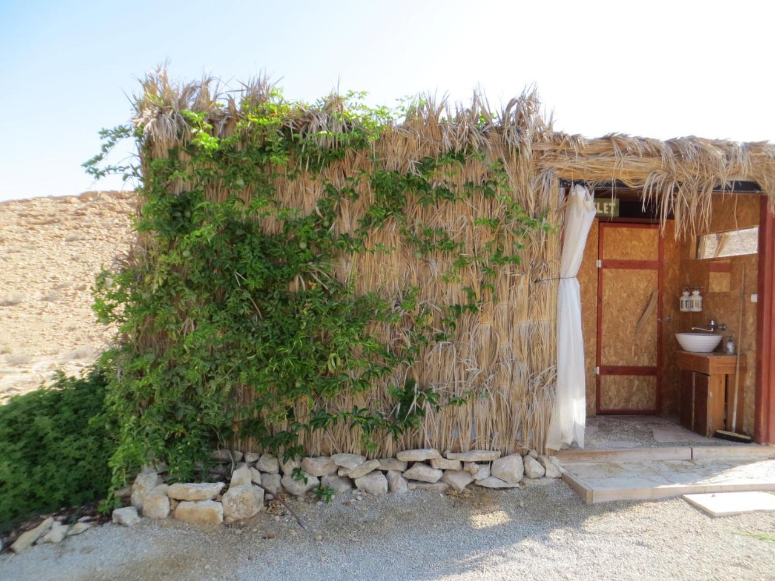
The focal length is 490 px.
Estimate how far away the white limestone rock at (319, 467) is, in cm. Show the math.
Edge pixels: (301, 467), (337, 465)
Physical span ≈ 26.8 cm
Apparent span = √((337 - 301)² + (467 - 465)²) = 36 px
Depth = focal length × physical span / apparent span = 490 × 26.8 / 36 = 364.8 cm
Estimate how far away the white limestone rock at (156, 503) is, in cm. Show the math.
Edge pixels: (162, 483), (162, 519)
Physical span ≈ 22.9 cm
Apparent span = 519 - 483 = 36 px
Depth = focal length × physical span / apparent span = 490 × 22.9 / 36 = 311.7 cm
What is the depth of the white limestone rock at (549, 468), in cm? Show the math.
Edge pixels: (549, 456), (549, 478)
Physical span ≈ 17.1 cm
Apparent span = 478 - 456 = 22 px
Depth = focal length × physical span / apparent span = 490 × 17.1 / 22 = 380.9 cm
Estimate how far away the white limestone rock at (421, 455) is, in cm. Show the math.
Edge pixels: (396, 457), (440, 453)
Physical span ≈ 33.4 cm
Apparent span = √((440 - 396)² + (457 - 453)²) = 44 px
Depth = focal length × physical span / apparent span = 490 × 33.4 / 44 = 372.0 cm
